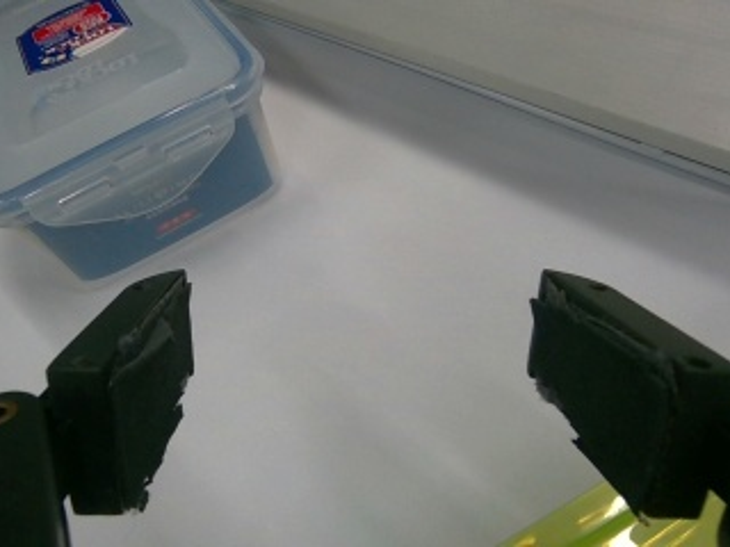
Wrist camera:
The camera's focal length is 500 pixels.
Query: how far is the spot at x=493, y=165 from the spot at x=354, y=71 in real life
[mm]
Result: 107 millimetres
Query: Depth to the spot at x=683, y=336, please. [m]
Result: 0.076 metres
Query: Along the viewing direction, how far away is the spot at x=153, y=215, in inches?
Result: 8.0 inches
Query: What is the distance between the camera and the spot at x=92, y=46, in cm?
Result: 20.8 centimetres
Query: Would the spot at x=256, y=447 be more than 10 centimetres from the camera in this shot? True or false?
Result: true
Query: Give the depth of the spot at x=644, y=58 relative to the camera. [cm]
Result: 24.1 centimetres
